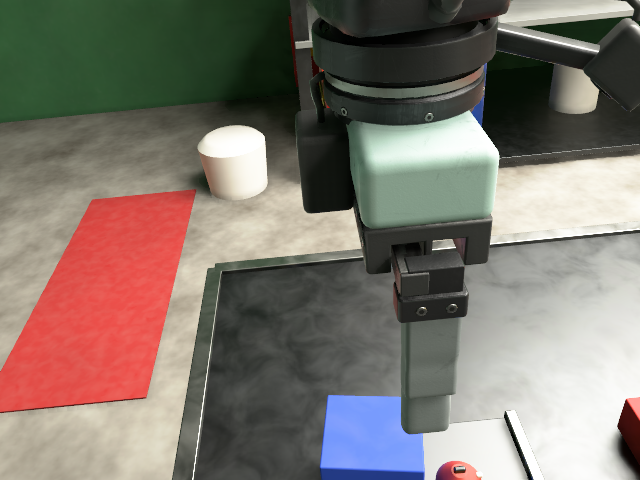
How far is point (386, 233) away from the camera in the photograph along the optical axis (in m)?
0.208

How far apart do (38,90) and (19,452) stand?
299.4 cm

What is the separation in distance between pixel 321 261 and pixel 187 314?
1361 millimetres

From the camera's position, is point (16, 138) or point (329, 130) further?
point (16, 138)

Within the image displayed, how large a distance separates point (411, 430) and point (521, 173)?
287.1cm

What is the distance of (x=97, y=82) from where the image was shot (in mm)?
4004

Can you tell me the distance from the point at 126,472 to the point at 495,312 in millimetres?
1279

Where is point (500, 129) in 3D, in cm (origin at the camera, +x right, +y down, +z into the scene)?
(100.2, -61.3, 322.0)

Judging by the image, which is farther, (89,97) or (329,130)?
(89,97)

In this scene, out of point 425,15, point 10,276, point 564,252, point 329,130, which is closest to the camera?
point 425,15

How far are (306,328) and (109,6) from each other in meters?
3.564

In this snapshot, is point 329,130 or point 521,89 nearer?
point 329,130

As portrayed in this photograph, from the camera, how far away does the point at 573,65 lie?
8.42 inches

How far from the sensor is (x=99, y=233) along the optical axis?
275.6 centimetres

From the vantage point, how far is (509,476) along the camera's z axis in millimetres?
615

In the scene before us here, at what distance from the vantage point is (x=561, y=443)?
2.201 feet

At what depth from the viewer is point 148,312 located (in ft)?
7.359

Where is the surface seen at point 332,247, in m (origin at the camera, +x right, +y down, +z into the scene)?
(0.054, 0.033, 2.519)

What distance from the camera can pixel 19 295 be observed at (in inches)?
95.03

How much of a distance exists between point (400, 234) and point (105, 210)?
9.676 ft

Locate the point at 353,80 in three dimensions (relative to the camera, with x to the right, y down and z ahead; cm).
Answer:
(1.2, -5.8, 21.2)

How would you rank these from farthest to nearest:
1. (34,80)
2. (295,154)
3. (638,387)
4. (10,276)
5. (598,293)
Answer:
(34,80), (295,154), (10,276), (598,293), (638,387)

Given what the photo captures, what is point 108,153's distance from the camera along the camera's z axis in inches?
139.18
